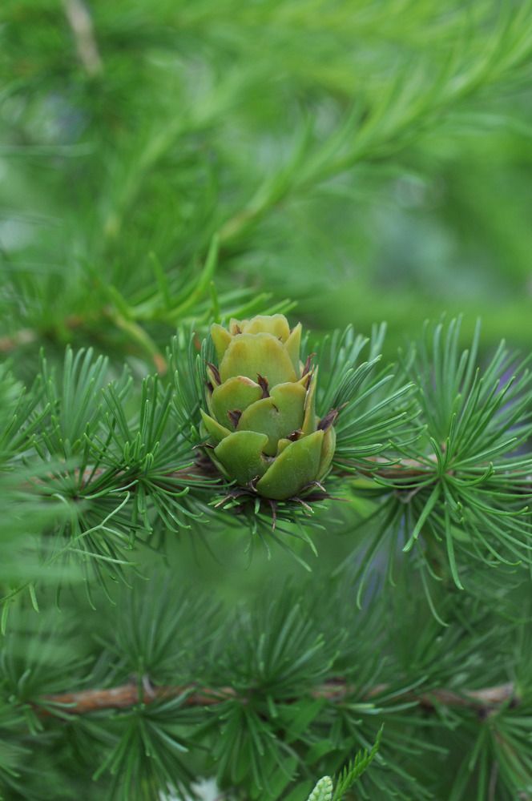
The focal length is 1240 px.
depth check: the point at (191, 625) vs the point at (272, 353), which is farther Answer: Farther: the point at (191, 625)
Could you estimate how far the thin branch at pixel (224, 693) is from the camera? Answer: Around 22.1 cm.
Quick sanity check: the point at (405, 624) more than 17 cm out from the camera? Answer: Yep
How far away does the point at (486, 682) sit from the point where this was shot? Answer: 23.6 cm, roughly.
